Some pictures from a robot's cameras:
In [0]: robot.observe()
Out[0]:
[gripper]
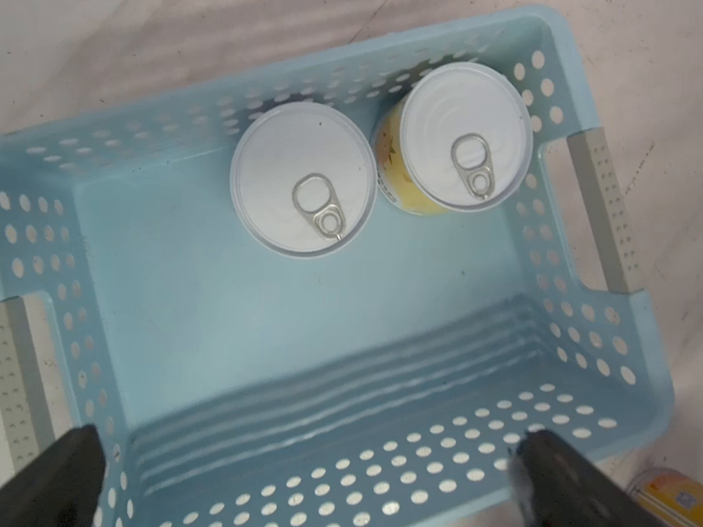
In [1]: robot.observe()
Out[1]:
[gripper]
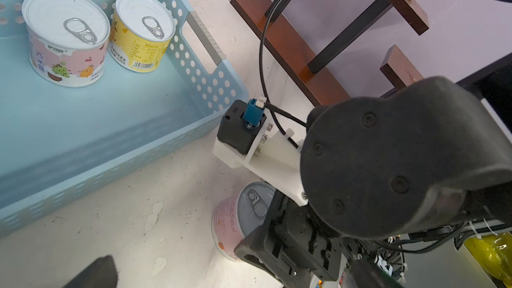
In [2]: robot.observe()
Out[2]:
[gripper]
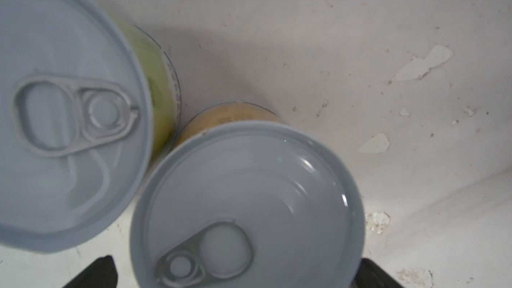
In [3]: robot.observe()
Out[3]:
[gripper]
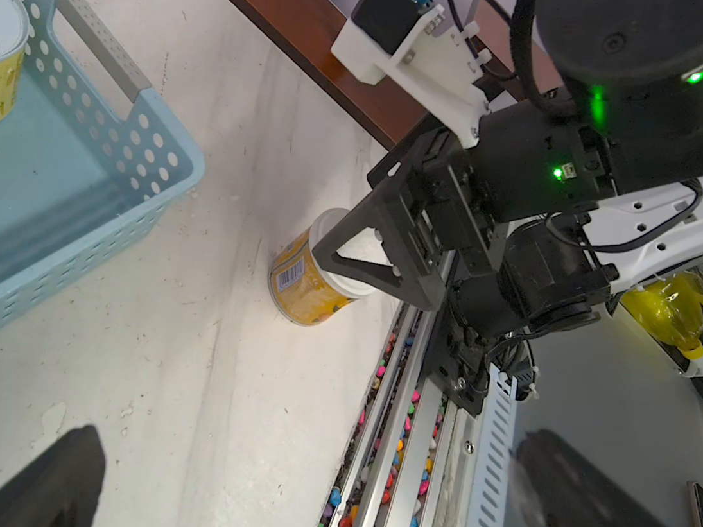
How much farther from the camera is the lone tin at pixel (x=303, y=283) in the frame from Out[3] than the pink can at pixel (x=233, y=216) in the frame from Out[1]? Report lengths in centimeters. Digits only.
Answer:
5.9
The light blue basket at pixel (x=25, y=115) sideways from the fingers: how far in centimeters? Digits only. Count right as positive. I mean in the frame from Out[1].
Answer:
-21.3
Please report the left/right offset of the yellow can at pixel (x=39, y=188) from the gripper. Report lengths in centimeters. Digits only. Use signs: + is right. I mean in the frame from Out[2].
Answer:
-5.7
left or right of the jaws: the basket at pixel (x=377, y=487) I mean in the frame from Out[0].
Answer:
right
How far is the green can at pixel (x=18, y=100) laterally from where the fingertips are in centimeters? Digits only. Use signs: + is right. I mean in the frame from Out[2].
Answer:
-5.8
